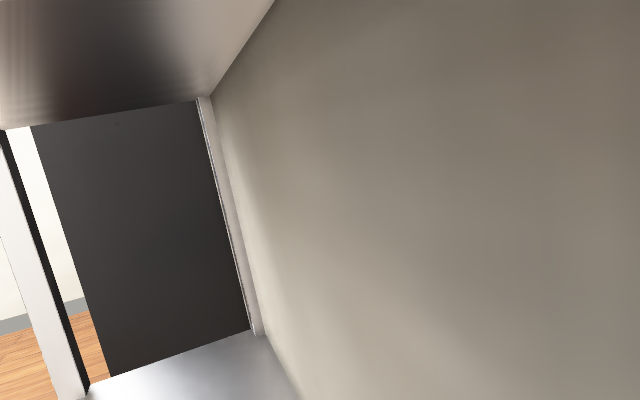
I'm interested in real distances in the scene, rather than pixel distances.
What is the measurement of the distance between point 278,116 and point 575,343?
222 millimetres

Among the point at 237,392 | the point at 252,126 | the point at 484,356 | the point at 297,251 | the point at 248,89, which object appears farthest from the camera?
the point at 237,392

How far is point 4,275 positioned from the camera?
282.7 cm

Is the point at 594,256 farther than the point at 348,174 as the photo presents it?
No

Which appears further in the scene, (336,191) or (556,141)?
(336,191)

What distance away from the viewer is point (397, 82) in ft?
0.42

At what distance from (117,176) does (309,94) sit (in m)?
0.76

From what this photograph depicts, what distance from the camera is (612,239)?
7.5cm

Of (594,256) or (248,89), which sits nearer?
(594,256)

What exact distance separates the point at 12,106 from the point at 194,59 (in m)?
0.20

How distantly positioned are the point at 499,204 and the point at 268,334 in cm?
60.9

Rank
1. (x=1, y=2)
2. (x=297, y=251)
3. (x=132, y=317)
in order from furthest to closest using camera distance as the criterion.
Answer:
(x=132, y=317) → (x=297, y=251) → (x=1, y=2)

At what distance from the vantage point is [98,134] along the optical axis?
2.698ft

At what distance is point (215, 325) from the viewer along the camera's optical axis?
95.4cm

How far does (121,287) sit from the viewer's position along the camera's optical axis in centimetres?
87.2

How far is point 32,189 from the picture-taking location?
2.82 metres

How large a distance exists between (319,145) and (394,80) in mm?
85

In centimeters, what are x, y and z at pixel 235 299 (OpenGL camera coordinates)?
(-20.4, -24.0, -96.3)

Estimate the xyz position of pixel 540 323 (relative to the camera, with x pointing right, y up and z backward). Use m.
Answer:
(0.053, -0.030, -0.097)

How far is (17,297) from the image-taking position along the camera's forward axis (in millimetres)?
2870

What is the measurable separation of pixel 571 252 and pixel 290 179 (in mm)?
215

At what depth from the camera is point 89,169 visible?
0.82 metres

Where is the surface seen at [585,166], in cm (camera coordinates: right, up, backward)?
(5.1, 0.6, -7.6)
